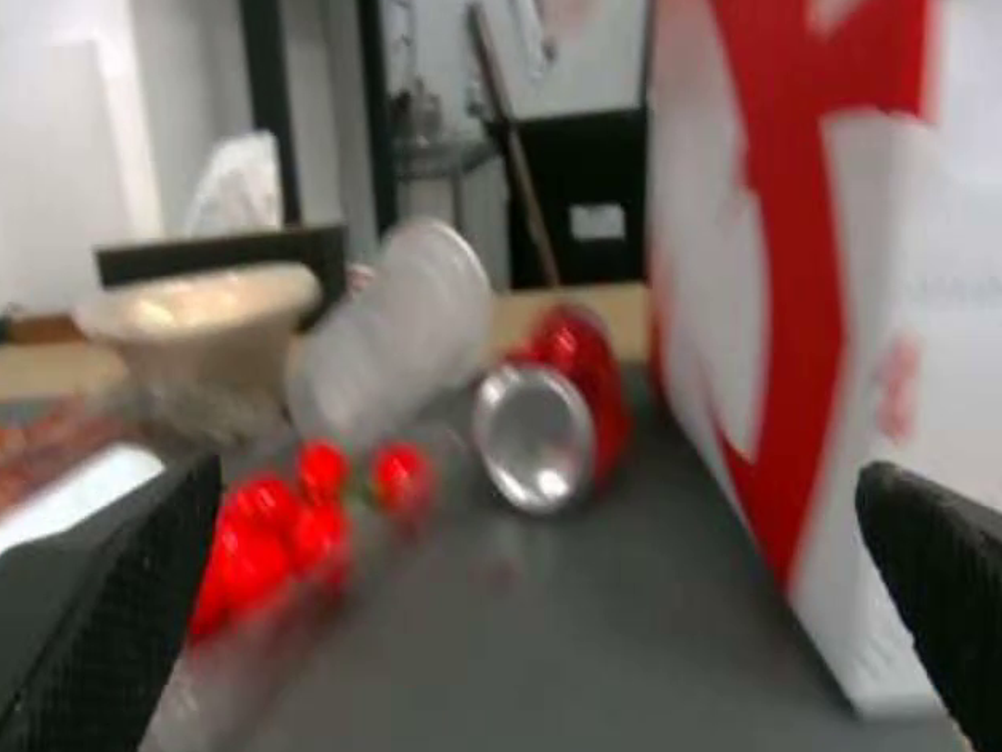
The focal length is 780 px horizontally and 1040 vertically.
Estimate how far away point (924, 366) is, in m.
0.20
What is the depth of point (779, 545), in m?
0.27
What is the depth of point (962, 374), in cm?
20.5
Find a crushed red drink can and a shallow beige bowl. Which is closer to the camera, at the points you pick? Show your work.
Crushed red drink can: pixel (549, 415), depth: about 36.1 cm
Shallow beige bowl: pixel (193, 332), depth: about 43.4 cm
Depths: 36.1 < 43.4
Closer: crushed red drink can
